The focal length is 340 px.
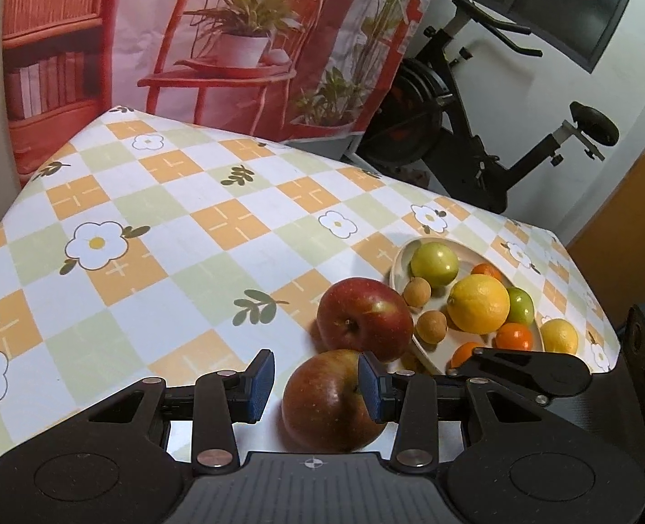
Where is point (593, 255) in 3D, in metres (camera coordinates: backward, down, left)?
(-0.766, -0.030, -0.797)

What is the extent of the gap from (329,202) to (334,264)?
97 mm

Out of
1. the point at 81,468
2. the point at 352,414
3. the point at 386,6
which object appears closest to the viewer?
the point at 81,468

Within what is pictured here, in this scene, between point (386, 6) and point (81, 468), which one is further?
point (386, 6)

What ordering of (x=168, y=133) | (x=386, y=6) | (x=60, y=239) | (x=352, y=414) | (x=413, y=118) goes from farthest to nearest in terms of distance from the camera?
(x=413, y=118) > (x=386, y=6) > (x=168, y=133) > (x=60, y=239) > (x=352, y=414)

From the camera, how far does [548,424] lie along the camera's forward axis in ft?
0.199

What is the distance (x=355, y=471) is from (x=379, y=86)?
4.377 feet

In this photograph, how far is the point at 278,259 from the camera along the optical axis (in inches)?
11.79

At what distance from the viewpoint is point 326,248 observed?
0.332 m

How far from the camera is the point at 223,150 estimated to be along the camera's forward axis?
39.2 centimetres

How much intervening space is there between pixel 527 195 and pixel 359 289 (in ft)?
4.922

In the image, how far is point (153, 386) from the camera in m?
0.087

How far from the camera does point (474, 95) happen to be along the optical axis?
4.344ft

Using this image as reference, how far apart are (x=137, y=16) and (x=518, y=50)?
4.557 feet

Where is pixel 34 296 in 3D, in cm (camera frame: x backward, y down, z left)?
(-18.4, 2.3, 21.4)

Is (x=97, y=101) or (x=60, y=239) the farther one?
(x=97, y=101)

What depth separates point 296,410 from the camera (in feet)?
0.505

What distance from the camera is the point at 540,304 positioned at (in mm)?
413

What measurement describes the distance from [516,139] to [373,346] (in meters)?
1.474

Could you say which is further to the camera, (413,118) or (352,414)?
(413,118)

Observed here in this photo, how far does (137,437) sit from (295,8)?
2.983 feet

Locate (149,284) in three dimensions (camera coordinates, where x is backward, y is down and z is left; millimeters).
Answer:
(-233, 16, 131)

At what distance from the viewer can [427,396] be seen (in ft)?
0.286
